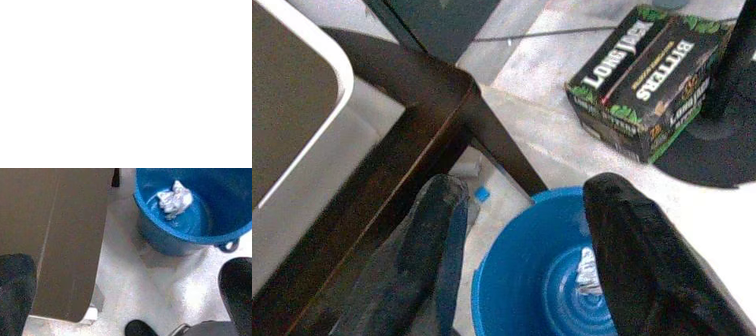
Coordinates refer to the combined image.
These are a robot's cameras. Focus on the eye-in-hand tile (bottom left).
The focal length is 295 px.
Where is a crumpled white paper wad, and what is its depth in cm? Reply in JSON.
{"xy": [174, 199], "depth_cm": 75.0}
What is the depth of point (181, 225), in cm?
75.6
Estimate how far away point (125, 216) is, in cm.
76.5
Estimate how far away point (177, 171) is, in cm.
72.2
